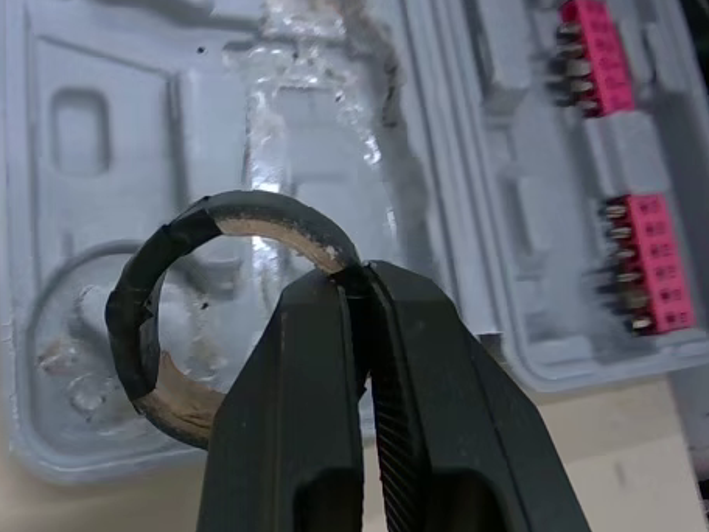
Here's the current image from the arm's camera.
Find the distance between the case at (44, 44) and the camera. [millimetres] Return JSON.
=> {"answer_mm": 146}
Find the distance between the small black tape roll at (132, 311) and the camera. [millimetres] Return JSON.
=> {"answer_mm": 88}
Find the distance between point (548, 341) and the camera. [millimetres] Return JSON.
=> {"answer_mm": 194}
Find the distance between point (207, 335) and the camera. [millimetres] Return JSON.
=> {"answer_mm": 152}
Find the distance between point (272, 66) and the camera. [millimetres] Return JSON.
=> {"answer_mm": 176}
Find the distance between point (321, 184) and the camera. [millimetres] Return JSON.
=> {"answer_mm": 175}
